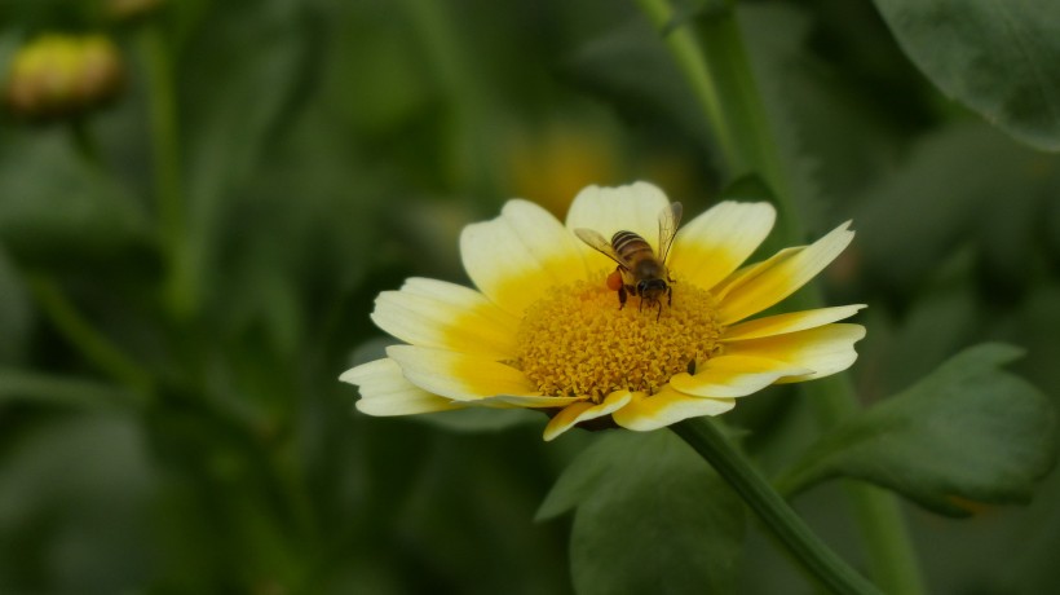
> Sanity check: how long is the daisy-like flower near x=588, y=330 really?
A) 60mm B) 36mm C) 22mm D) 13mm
A
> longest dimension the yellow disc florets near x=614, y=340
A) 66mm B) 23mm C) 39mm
B
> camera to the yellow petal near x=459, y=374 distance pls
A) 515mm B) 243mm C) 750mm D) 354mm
B
